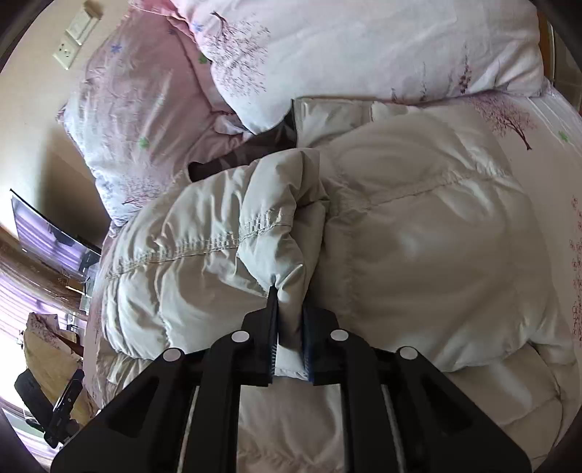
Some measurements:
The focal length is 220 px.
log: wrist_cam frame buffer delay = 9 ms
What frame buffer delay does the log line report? The log line reports a frame buffer delay of 9 ms.
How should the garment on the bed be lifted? Pinch a fold and lift slowly
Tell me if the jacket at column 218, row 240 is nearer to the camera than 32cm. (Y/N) Y.
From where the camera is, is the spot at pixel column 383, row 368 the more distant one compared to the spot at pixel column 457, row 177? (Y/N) N.
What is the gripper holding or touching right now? The gripper's black fingers are pinching a fold of light grey-beige fabric.
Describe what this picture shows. A black gripper is over a bed, pinching a light grey-beige garment that lies in front of pillows with a floral print.
